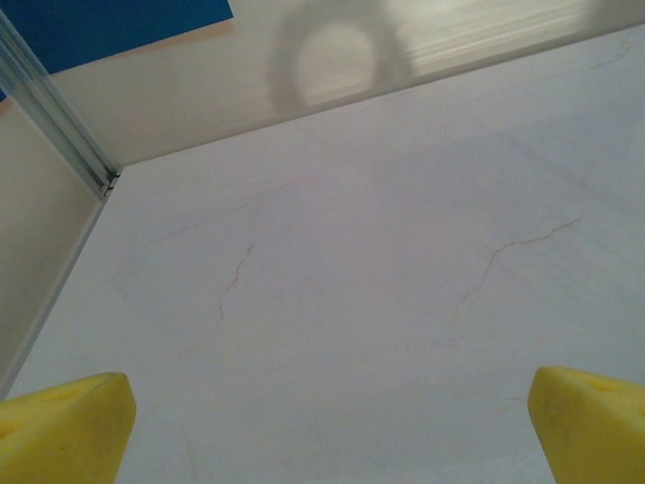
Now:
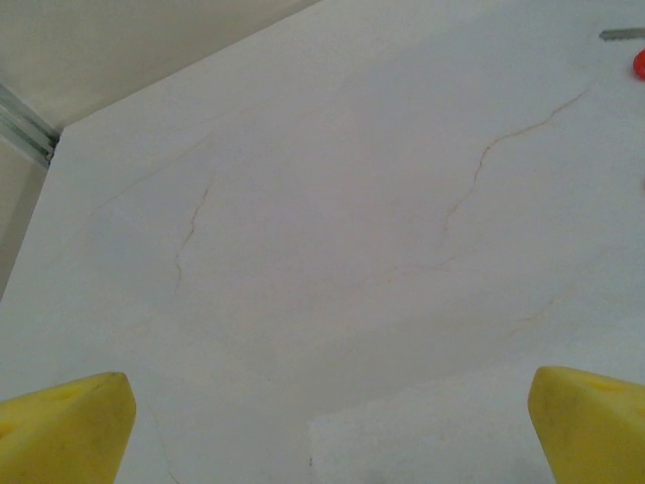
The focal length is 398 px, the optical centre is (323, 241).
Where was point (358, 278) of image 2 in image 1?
[379, 343]
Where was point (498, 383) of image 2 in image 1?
[490, 449]
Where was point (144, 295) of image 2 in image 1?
[187, 329]
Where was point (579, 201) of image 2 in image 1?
[569, 307]
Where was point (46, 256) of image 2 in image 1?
[97, 279]
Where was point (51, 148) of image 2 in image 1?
[108, 181]
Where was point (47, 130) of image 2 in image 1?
[107, 165]
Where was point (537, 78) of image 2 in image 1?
[543, 199]
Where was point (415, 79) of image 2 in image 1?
[442, 181]
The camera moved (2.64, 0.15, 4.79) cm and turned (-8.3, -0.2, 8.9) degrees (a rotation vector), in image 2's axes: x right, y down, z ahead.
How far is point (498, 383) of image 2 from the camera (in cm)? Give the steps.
Match in image 1: (490, 449)
Lens distortion: small
Without the rotation = (490, 449) rotated by (8.3, 0.2, -8.9) degrees = (506, 355)
Disparity in y = 355 - 383 = -28 px
Pixels from centre = 355 - 241 = 114 px
Depth = (focal length * move down - pixels from centre * move ahead) / disparity = (398 * 0.15 - 114 * 4.79) / (-28) = (59.7 - 546.06) / (-28) = -486.36 / (-28) = 17.4 cm
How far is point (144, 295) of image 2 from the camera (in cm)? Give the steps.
Match in image 1: (187, 329)
Lens distortion: small
Without the rotation = (187, 329) rotated by (8.3, 0.2, -8.9) degrees = (202, 289)
Disparity in x = 202 - 144 = 58 px
Pixels from centre = 202 - 323 = -121 px
Depth = (focal length * move right - pixels from centre * move ahead) / disparity = (398 * 2.64 - (-121) * 4.79) / 58 = (1050.72 - (-579.59)) / 58 = 1630.31 / 58 = 28.1 cm
